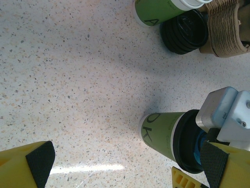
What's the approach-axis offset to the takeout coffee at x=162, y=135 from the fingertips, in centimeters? The along-axis distance from the fingertips to the takeout coffee at x=162, y=135 works out to 10.9 cm.
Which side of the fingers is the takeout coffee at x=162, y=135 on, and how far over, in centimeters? In the left-right direction, the takeout coffee at x=162, y=135 is displaced from the claw by 5.3 cm right.
